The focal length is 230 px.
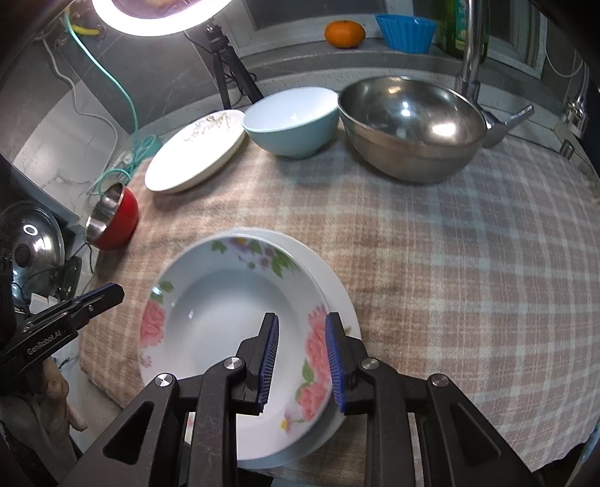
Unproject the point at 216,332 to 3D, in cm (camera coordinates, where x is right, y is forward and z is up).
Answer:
(-7.4, 18.5, -6.2)

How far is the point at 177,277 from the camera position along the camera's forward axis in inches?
7.35

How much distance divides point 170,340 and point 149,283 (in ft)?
0.33

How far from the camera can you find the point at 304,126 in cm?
18.5

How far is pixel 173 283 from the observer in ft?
0.61

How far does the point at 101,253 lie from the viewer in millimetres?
302

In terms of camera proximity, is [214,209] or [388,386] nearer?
[388,386]

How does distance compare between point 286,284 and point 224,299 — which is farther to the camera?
point 224,299

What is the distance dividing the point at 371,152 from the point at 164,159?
0.33 metres

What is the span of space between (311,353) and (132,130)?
74.3 cm

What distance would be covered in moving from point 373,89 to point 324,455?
352 mm

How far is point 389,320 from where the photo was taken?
16.6 centimetres

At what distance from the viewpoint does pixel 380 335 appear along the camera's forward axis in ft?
0.54

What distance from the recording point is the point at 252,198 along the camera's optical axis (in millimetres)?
241

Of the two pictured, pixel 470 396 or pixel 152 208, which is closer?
pixel 470 396

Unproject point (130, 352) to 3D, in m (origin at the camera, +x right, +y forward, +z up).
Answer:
(-0.212, 0.213, -0.114)

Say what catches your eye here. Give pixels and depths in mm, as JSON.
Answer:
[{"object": "white plate", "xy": [339, 296], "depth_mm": 157}]

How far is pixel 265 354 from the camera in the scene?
87 mm
